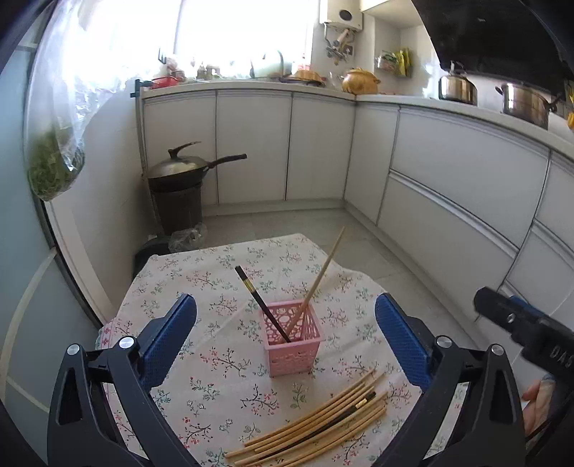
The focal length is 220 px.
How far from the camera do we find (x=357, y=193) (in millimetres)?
1293

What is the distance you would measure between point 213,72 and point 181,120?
2.406 feet

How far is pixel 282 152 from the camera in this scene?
3.890 ft

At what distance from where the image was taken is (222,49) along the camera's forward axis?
1.212m

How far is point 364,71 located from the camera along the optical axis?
0.997 meters

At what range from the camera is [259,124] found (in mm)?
1068

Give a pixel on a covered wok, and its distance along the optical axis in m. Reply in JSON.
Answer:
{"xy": [179, 169], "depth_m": 0.812}

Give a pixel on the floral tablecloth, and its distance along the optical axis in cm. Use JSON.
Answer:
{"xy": [215, 295], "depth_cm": 42.7}

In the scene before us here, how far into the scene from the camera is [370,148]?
1.100 m

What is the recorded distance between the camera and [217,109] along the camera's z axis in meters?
0.965

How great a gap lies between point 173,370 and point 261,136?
1121 mm

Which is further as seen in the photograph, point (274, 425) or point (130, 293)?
point (130, 293)

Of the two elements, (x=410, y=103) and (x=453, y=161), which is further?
(x=410, y=103)

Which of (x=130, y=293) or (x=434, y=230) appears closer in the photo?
(x=130, y=293)

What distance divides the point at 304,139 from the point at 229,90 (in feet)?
1.652

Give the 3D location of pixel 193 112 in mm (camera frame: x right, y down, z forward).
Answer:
(-479, -626, 933)

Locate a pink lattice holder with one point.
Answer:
(292,337)

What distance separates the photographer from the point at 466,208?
58.9 cm

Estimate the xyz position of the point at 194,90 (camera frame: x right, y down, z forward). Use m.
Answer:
(-0.468, -0.727, 0.867)

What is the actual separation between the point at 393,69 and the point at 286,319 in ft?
5.808
